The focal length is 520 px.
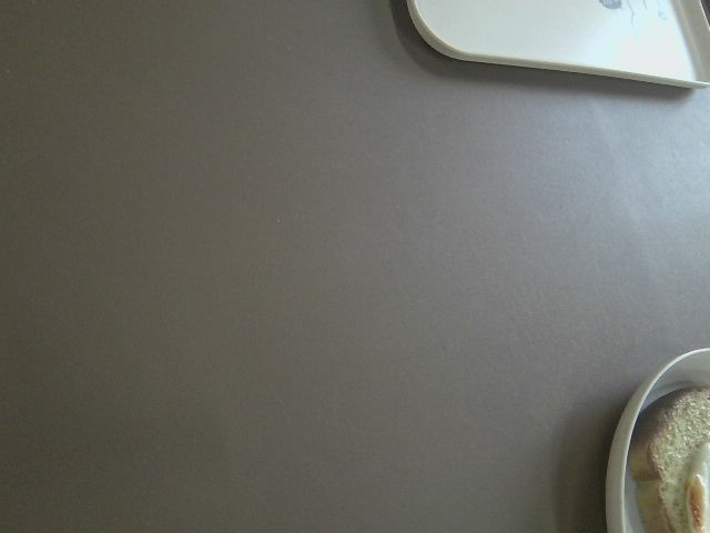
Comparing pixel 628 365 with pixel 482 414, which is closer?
pixel 482 414

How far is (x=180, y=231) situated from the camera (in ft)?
0.796

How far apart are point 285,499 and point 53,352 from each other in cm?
11.6

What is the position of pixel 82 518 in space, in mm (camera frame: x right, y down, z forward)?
(-106, 96, 199)

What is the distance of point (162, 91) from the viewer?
0.843ft

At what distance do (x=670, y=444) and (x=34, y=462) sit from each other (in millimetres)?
318

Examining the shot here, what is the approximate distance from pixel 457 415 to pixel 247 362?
0.115 metres

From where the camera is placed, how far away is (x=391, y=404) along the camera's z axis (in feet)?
0.854

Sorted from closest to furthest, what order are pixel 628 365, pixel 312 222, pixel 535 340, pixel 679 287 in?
pixel 312 222
pixel 535 340
pixel 628 365
pixel 679 287

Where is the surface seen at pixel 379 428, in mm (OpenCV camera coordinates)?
(12, 78, 255)

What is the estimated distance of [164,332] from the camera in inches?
9.00

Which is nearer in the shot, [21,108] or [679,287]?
[21,108]

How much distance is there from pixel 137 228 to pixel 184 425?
91mm

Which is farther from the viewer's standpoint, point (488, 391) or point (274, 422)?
point (488, 391)

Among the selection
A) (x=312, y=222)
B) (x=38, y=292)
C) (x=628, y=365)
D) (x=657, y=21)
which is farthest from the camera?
(x=657, y=21)

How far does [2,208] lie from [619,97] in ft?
1.343

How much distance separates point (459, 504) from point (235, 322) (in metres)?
0.145

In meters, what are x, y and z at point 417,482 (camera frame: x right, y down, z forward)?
(0.031, 0.105, 0.255)

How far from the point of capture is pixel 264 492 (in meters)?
0.227

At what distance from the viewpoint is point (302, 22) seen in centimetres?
30.1

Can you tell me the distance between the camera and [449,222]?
304 millimetres

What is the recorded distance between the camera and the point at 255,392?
0.777ft

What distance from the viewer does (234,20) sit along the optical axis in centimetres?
28.3
